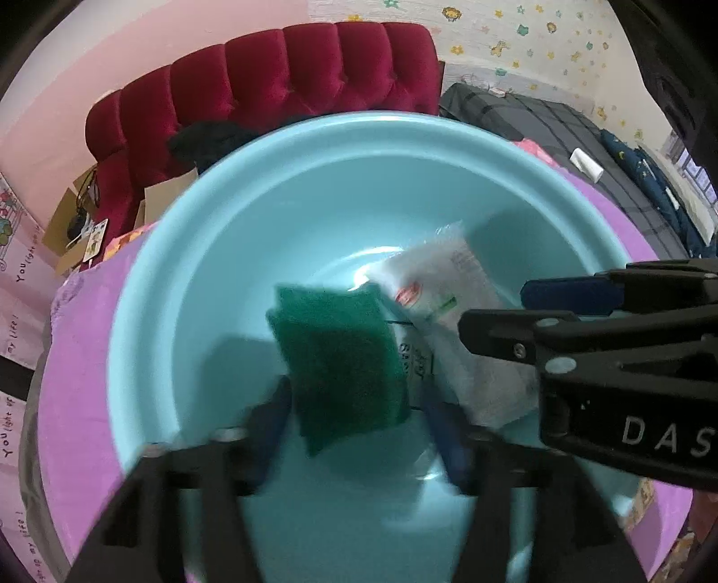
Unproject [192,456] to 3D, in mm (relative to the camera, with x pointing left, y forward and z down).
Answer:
(48, 63, 43)

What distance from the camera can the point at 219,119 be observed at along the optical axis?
0.609m

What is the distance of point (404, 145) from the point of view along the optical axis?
0.156 m

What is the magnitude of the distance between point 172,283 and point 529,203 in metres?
0.212

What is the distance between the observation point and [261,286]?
0.161 meters

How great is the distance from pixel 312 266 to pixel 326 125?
0.310ft

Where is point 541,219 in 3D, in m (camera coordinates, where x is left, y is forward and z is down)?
(-0.122, 0.143, -0.060)

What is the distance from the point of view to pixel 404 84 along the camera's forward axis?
2.312 ft

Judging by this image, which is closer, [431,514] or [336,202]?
[431,514]

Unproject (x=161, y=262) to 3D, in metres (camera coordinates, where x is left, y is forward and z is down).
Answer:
(0.089, 0.104, -0.022)

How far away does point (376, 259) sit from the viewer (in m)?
0.193

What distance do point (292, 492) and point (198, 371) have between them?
0.256ft

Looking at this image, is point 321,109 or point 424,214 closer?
point 424,214

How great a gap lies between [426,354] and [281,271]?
107 mm

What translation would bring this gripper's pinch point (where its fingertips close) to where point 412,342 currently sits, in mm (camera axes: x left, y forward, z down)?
(-38, 45, -14)

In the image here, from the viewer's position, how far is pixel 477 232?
18.0 centimetres

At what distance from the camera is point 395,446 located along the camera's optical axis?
0.150m

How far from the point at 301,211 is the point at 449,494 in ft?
0.645

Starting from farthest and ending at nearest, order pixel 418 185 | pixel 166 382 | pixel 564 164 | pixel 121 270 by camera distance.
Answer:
pixel 564 164, pixel 121 270, pixel 418 185, pixel 166 382

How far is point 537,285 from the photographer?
116mm

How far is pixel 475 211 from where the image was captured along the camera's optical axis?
17.1 centimetres

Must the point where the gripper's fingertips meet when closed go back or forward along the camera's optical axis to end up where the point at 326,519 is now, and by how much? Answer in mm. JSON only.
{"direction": "back", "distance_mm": 22}

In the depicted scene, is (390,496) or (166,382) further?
(390,496)

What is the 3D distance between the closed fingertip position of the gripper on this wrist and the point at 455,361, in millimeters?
64

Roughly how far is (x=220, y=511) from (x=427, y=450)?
0.133m

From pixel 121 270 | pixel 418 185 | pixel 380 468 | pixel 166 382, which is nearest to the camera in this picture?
pixel 166 382

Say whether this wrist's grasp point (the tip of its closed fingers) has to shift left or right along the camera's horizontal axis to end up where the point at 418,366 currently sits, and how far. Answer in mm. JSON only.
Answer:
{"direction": "right", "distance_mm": 41}
